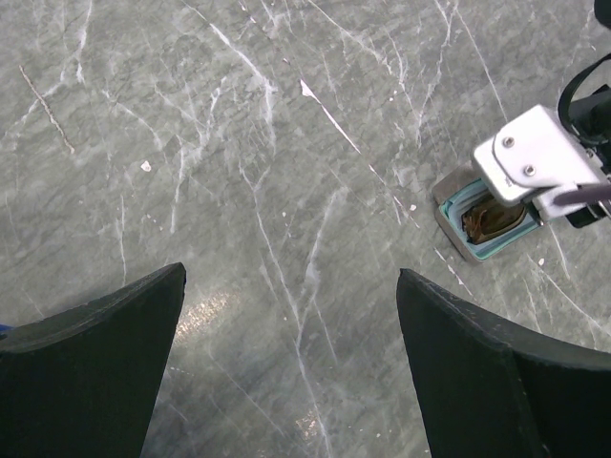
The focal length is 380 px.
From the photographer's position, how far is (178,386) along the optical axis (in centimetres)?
30.5

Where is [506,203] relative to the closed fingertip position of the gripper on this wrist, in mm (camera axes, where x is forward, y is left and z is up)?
(69, -125, 34)

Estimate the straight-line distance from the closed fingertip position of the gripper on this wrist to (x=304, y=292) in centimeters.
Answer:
19.1

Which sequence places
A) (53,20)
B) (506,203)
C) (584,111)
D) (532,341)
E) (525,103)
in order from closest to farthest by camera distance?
(532,341) < (506,203) < (584,111) < (53,20) < (525,103)

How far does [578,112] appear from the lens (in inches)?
9.55

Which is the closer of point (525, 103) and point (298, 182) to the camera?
point (298, 182)

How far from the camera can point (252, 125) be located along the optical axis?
369 mm

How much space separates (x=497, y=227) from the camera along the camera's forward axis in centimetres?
34.9

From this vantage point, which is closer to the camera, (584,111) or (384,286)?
(584,111)

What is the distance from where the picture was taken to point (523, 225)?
0.35 meters

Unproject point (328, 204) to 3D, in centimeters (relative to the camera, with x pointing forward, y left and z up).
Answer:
(36.0, -2.4, 2.6)

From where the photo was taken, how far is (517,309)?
1.176 ft

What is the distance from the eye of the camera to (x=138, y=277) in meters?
0.32

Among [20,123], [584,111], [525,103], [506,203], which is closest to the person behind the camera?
[506,203]

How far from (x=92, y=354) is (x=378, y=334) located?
0.929 feet

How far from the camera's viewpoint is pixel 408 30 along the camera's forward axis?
1.388 feet

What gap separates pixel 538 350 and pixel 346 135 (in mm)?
331

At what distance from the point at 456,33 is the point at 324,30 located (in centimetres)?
15.8

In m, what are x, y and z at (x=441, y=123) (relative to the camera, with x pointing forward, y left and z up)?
(0.398, -0.147, 0.116)

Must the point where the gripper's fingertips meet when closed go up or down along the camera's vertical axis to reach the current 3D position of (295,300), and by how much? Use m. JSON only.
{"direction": "down", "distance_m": 0.044}

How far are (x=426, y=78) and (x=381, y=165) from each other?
12.1cm

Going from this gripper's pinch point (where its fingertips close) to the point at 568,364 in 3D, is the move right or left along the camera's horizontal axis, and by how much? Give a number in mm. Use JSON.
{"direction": "right", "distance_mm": 46}

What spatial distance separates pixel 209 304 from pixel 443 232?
0.23m

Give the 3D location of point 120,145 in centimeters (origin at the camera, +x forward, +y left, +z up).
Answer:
(34.8, 17.2, 8.0)

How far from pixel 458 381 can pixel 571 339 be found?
1.166 ft

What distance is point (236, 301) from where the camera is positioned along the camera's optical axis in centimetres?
32.7
